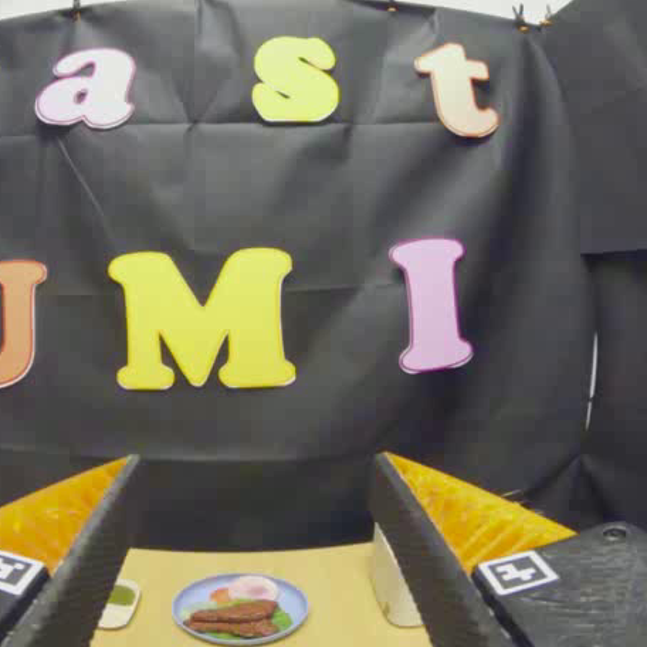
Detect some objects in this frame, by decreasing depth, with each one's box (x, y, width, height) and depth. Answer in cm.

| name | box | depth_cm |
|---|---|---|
| orange letter | [414, 43, 85, 95] | 103.1 |
| yellow letter | [253, 35, 88, 87] | 99.6 |
| purple letter | [389, 238, 83, 135] | 88.4 |
| yellow letter | [108, 248, 187, 142] | 87.2 |

